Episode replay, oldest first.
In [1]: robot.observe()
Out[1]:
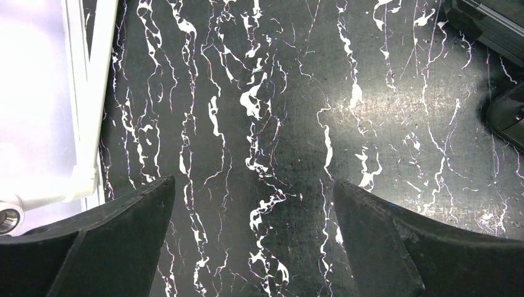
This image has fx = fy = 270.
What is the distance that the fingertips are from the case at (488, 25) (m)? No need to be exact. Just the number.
0.25
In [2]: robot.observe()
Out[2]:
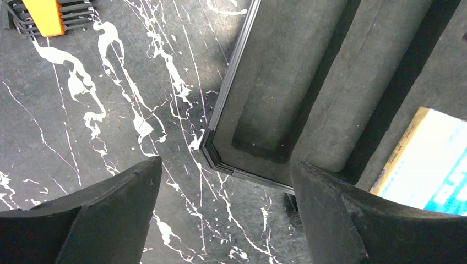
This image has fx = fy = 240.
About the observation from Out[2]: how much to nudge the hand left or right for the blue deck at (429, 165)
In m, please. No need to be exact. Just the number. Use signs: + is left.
-0.13
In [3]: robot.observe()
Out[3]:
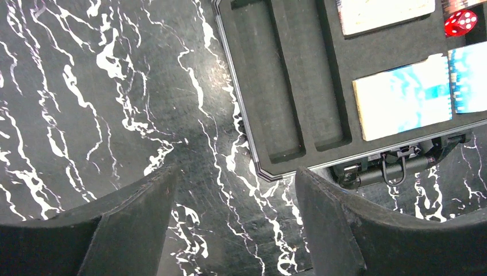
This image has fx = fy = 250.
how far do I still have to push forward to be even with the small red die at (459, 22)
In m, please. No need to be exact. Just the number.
0.16
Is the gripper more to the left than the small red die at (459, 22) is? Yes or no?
Yes.
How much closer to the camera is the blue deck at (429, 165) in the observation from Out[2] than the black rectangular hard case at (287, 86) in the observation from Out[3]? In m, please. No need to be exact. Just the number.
0.13
